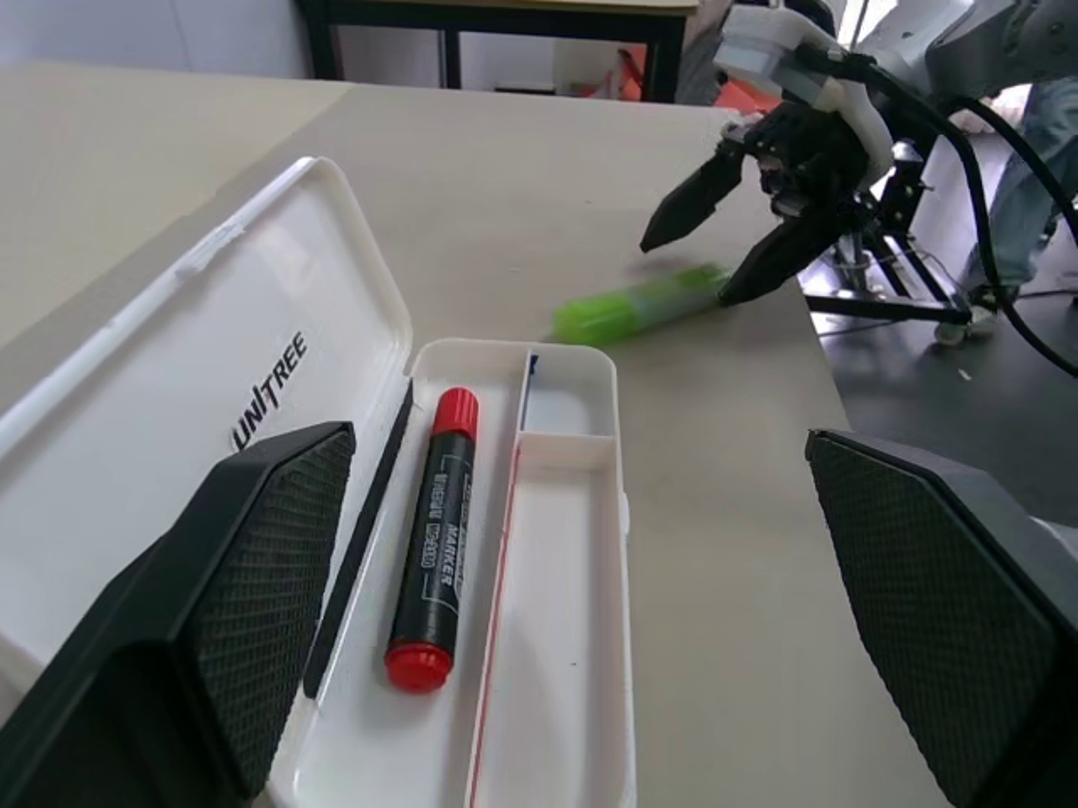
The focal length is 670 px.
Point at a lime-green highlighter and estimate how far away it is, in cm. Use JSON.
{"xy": [608, 318], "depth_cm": 31.3}
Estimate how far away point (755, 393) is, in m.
0.286
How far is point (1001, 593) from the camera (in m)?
0.063
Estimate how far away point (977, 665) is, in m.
0.066
